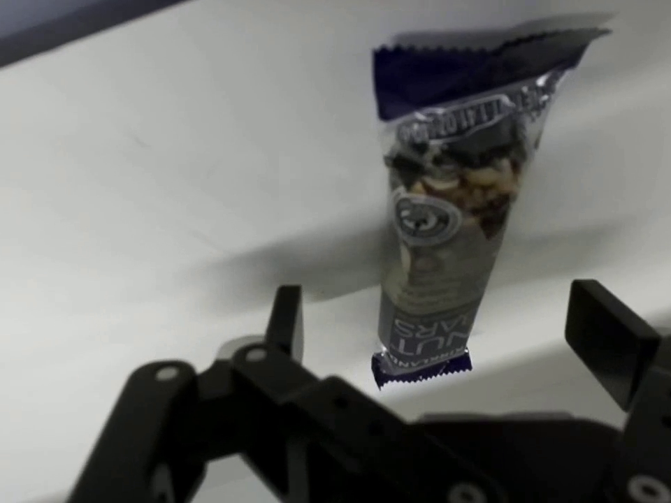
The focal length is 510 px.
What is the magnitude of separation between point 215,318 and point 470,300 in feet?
0.280

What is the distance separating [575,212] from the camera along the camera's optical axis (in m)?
0.167

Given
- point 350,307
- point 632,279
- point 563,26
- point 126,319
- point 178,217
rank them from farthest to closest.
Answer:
point 632,279 → point 350,307 → point 126,319 → point 178,217 → point 563,26

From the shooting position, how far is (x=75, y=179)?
0.116 m

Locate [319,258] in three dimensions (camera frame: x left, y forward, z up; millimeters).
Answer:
(5, 158, -2)

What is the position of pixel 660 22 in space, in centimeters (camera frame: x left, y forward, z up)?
(-7.4, 11.4, 5.2)

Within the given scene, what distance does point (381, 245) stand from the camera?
0.159m

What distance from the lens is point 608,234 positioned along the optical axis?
0.596 ft

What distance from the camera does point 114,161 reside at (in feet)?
0.376

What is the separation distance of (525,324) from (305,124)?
157 millimetres

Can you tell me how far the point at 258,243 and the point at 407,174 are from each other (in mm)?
49

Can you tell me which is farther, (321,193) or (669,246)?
(669,246)

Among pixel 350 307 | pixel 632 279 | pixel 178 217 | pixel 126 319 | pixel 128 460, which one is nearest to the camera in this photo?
pixel 128 460

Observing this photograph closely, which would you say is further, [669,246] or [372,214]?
[669,246]

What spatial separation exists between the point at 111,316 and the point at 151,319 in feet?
0.039

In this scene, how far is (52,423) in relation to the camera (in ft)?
0.687

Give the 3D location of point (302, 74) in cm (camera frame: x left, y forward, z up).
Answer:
(0.7, 10.7, 3.7)

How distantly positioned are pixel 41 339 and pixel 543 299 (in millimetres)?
187

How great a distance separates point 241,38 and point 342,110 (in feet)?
0.092

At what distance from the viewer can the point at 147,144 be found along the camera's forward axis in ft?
0.370

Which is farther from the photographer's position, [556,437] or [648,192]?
[648,192]

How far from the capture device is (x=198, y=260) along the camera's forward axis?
0.147 m

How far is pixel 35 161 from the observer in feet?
0.364
